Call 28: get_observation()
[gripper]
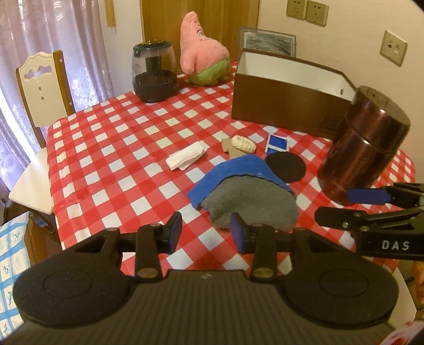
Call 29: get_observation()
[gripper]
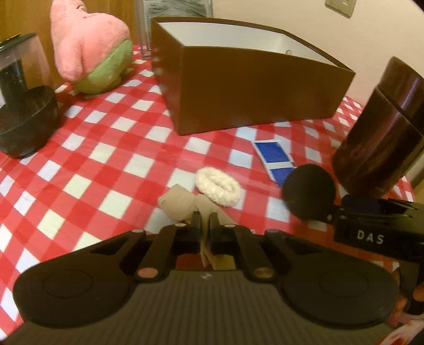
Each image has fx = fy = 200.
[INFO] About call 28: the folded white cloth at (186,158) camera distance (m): 0.350
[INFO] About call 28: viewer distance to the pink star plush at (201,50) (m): 0.489
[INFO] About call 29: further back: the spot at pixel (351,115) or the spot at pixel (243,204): spot at pixel (351,115)
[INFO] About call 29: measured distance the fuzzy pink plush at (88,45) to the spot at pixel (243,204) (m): 0.312
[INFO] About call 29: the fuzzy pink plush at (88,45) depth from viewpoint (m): 0.217
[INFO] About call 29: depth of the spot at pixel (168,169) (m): 0.218
